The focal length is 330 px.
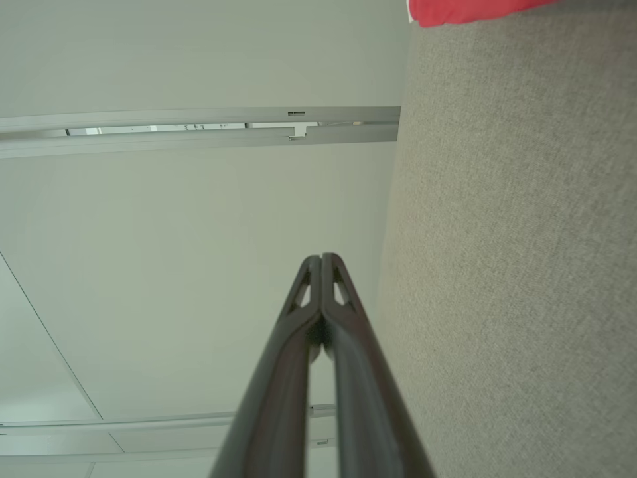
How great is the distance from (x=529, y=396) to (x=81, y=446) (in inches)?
69.70

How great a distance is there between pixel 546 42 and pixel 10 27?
33.31 inches

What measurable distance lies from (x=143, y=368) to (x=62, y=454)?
2.602ft

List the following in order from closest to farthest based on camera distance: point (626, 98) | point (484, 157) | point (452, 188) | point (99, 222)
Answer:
1. point (626, 98)
2. point (484, 157)
3. point (452, 188)
4. point (99, 222)

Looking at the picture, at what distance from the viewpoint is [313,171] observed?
748 millimetres

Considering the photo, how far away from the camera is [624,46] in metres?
0.120

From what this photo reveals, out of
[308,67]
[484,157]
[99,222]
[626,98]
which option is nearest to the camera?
[626,98]

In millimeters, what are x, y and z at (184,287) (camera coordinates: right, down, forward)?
(-365, 133, 891)

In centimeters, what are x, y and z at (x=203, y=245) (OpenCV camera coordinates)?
(-29.1, 1.9, 82.8)

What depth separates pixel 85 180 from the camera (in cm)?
72.0

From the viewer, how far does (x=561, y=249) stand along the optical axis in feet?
0.510

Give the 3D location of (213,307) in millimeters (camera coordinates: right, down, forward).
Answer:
(-299, 197, 938)

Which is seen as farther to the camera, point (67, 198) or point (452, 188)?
point (67, 198)

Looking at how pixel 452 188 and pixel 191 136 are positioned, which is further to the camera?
pixel 191 136

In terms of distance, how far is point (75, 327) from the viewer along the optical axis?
3.135ft

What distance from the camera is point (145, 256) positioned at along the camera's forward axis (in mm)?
832

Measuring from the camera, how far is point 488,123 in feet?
0.671

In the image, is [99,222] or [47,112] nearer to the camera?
[47,112]

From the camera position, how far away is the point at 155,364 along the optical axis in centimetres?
105.7

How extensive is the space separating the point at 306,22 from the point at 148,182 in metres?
0.474

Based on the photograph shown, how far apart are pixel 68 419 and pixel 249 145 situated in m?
1.311

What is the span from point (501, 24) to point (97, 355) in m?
1.273

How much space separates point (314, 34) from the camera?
0.615 metres
